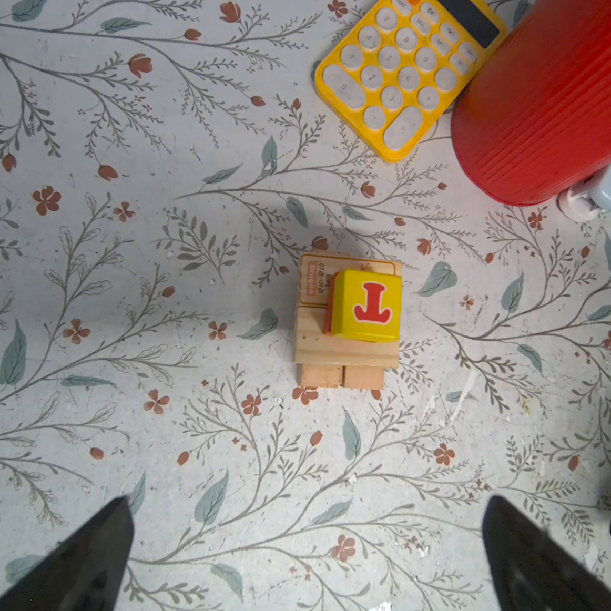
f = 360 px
Tell me how much farther the gripper must advance to line up with the yellow cube. Tell me briefly.
8.9 cm.
The yellow calculator: nearer than 20 cm to the end effector's fingertips? Reply YES or NO.
NO.
Where do I need to move, side to side and up and down, to be pointing at the yellow cube? Tell me briefly.
Jog 2.9 cm to the right and 1.7 cm up.
